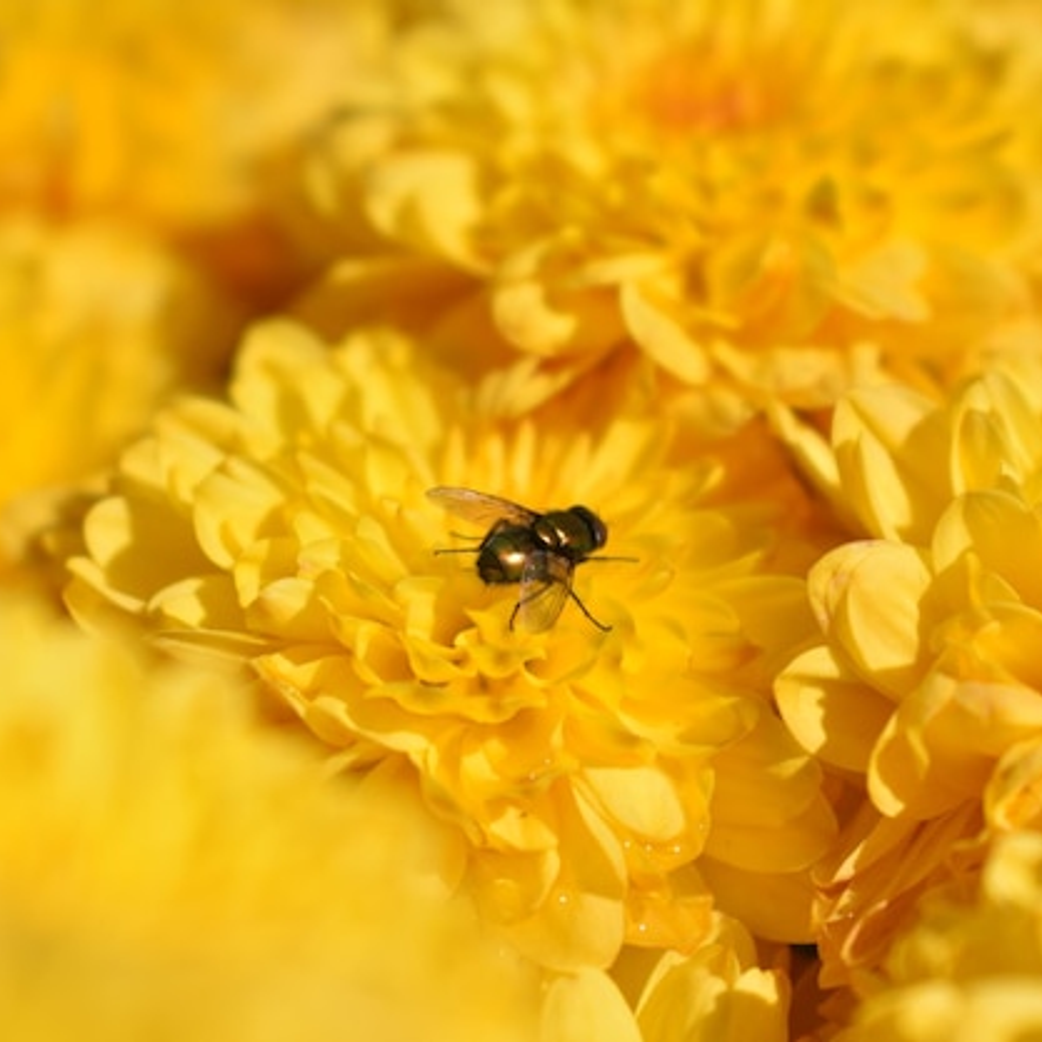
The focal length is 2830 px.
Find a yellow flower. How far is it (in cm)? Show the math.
Pixel: (443, 645)
Endpoints: (158, 421), (825, 825)
Size in pixels = √((825 − 158)² + (825 − 421)²) = 780 px
Physical size ≈ 3.9 cm
Distance from the camera = focal length × physical size ÷ size in pixels = 2830 × 3.9 ÷ 780 = 14.2 cm
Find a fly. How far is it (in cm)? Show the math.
Pixel: (528, 553)
Endpoints: (436, 488), (608, 628)
Size in pixels = √((608 − 436)² + (628 − 488)²) = 222 px
Physical size ≈ 1.1 cm
Distance from the camera = focal length × physical size ÷ size in pixels = 2830 × 1.1 ÷ 222 = 14.0 cm
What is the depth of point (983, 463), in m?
0.140
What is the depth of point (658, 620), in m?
0.140
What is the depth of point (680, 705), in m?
0.140
